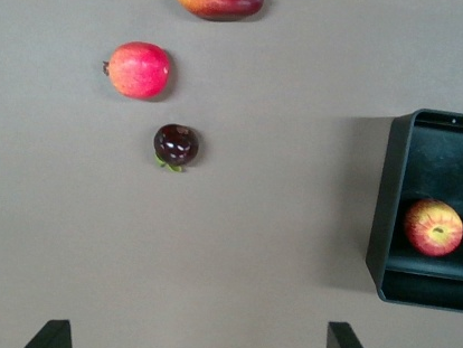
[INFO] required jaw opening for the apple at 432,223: 8 centimeters.
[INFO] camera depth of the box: 61 centimeters.
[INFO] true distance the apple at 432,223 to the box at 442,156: 11 centimeters.
